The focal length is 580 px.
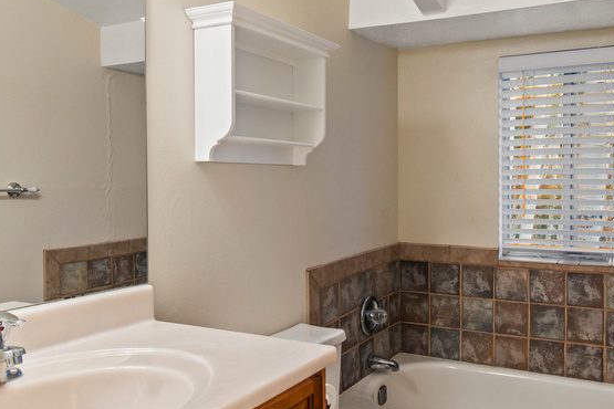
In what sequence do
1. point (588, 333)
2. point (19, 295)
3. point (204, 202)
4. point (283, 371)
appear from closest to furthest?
1. point (283, 371)
2. point (19, 295)
3. point (204, 202)
4. point (588, 333)

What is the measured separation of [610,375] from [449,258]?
0.92 meters

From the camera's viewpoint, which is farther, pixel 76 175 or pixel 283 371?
pixel 76 175

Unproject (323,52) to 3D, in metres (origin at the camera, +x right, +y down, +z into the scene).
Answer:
(0.07, -0.54, 2.09)

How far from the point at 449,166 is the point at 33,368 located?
2.23 metres

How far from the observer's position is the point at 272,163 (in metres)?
2.04

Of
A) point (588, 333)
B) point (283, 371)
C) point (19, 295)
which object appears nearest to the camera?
point (283, 371)

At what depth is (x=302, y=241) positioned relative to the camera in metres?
2.24

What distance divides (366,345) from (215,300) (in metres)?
1.07

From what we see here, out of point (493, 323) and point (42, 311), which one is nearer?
point (42, 311)

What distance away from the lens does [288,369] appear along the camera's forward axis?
42.5 inches

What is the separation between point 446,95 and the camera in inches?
115

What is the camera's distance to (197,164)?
1.74m

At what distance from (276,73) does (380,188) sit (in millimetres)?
1008

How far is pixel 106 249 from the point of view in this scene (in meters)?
1.49

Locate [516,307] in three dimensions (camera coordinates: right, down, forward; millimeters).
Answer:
(1023, 505, 2717)

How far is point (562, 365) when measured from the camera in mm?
2595

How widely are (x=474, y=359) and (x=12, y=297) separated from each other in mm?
2201

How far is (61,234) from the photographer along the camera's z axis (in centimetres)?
140

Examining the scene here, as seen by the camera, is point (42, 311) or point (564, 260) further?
point (564, 260)

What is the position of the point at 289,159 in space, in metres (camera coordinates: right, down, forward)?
(-0.06, -0.16, 2.11)

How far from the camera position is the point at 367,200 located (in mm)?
2738

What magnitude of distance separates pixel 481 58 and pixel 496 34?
174mm
